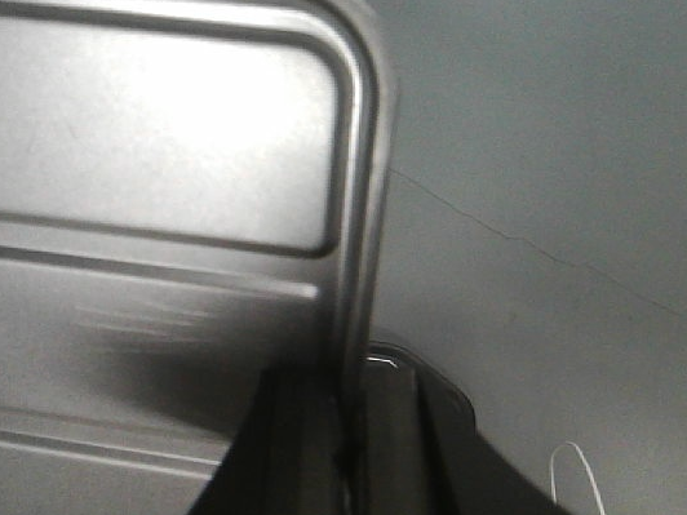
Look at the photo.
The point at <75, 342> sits 11.4 cm from the camera.
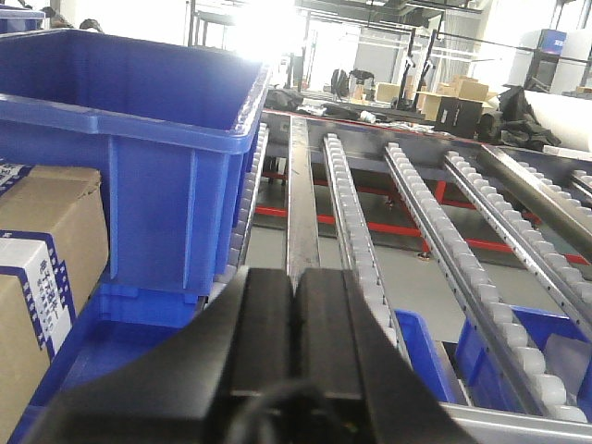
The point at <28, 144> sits 35.2 cm from the camera.
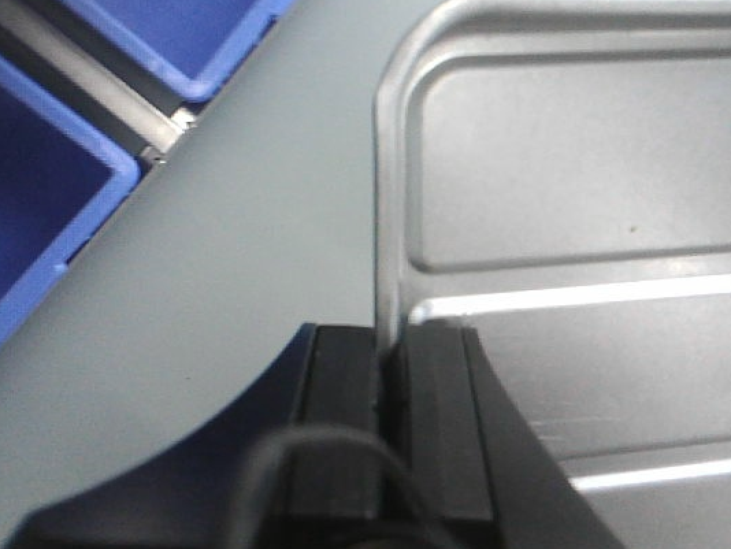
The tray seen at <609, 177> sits 15.5 cm from the camera.
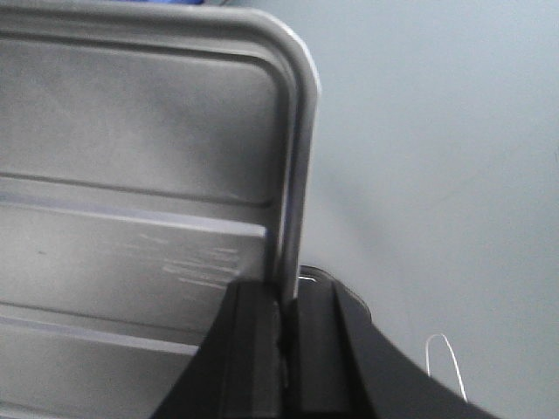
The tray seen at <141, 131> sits 11.0 cm from the camera.
